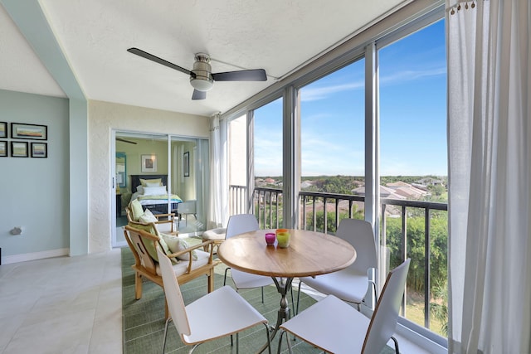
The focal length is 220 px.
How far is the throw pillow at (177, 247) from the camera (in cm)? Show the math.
Opposite edges: (161, 234), (197, 259)
True size ≈ 42.0 cm
Size in the image = sqrt((197 - 161)^2 + (259 - 234)^2) = 44 px
Depth = focal length * true size / size in the image = 220 * 42.0 / 44 = 210.0 cm
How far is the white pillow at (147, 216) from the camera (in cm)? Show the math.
Opposite edges: (138, 219), (157, 219)
True size ≈ 26.0 cm
Size in the image = 157 - 138 = 19 px
Depth = focal length * true size / size in the image = 220 * 26.0 / 19 = 301.1 cm
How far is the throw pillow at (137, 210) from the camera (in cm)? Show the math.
Opposite edges: (132, 200), (138, 219)
True size ≈ 28.2 cm
Size in the image = sqrt((138 - 132)^2 + (219 - 200)^2) = 20 px
Depth = focal length * true size / size in the image = 220 * 28.2 / 20 = 310.2 cm
